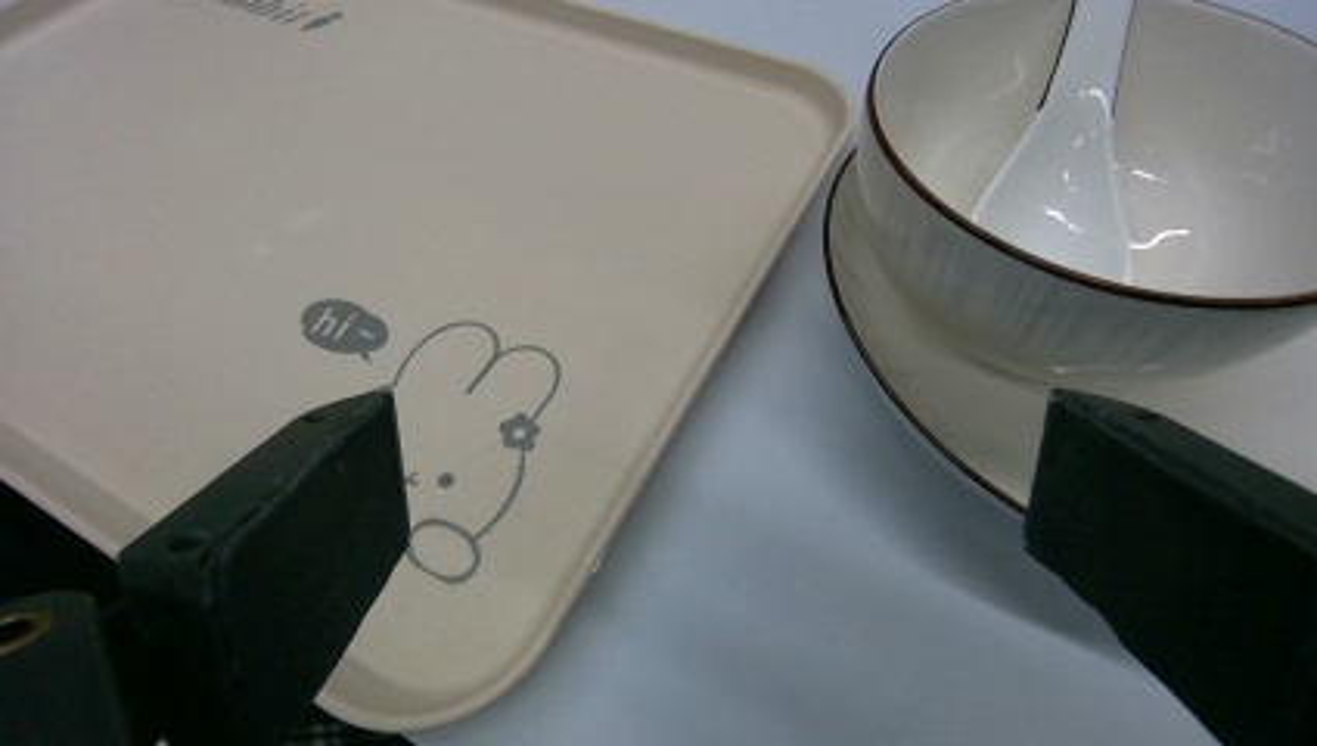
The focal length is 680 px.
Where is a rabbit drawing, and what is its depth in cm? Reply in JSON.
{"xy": [470, 452], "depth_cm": 18.6}
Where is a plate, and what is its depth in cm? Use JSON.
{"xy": [936, 393], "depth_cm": 18.4}
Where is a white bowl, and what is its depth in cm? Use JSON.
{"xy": [1216, 197], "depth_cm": 17.8}
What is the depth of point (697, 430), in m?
0.19
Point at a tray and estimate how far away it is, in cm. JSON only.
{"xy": [386, 188], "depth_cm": 24.8}
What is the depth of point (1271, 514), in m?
0.06
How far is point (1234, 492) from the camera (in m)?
0.07
